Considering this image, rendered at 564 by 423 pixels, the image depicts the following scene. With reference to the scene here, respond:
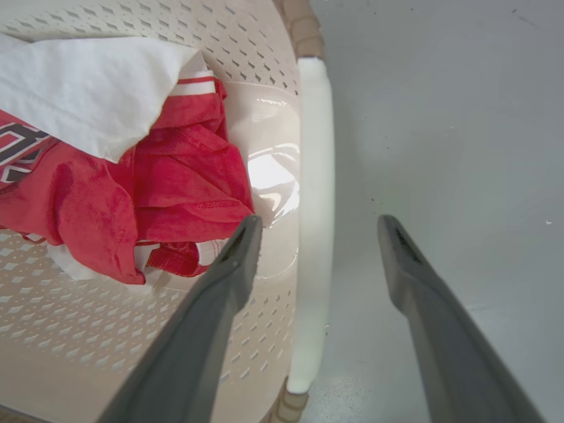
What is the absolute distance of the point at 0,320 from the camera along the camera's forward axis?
0.757ft

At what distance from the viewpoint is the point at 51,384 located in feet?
0.646

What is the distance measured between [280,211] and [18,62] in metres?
0.220

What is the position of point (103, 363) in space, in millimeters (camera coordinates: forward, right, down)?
(219, -124, 106)

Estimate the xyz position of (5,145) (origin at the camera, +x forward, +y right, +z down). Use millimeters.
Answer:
(226, -198, -48)

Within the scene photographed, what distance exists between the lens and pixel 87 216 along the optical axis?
0.246 meters

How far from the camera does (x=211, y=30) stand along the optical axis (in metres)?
0.204

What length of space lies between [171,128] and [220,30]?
0.089 metres

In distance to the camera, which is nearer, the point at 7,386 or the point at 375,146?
the point at 7,386

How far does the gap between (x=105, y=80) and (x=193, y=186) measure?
0.096 m

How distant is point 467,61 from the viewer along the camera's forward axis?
234 mm

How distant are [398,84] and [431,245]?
149mm

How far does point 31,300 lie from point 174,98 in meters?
0.197

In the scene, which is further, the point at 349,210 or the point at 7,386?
the point at 349,210

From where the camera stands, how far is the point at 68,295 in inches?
10.35

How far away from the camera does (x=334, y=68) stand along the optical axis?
0.263 m

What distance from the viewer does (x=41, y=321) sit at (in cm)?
23.9

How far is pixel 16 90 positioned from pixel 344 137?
0.247 meters

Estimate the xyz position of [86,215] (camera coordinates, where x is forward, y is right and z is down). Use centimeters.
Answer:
(24.6, -15.3, 0.3)

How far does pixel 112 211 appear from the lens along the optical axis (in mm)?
241
